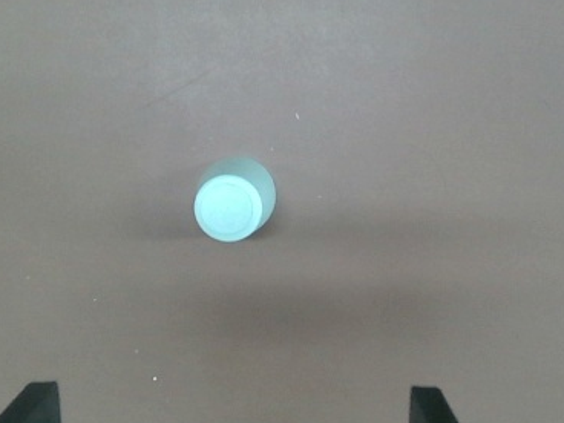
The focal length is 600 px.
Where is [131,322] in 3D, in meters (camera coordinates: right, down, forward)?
(-0.151, 0.110, 0.596)

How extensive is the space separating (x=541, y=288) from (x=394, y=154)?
0.199 metres

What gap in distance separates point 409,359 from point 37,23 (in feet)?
1.595

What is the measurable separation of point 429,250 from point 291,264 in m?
0.135

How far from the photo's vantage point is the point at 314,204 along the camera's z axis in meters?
0.575

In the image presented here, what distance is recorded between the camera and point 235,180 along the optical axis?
0.489m

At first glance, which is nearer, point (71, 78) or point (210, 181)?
point (210, 181)

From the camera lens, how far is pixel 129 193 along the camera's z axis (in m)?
0.575

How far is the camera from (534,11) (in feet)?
1.777

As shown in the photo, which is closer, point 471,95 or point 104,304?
point 471,95

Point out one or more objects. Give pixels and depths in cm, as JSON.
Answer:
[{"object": "mint cup", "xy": [233, 201], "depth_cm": 49.0}]

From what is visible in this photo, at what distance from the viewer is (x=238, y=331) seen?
597 mm

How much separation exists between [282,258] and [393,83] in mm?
198

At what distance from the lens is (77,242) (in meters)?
0.583

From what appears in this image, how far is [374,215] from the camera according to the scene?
0.576m

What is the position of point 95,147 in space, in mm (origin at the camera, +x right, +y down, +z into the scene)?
(-179, -62, 567)

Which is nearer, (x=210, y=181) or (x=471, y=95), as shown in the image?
(x=210, y=181)

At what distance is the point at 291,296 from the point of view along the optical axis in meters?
0.590
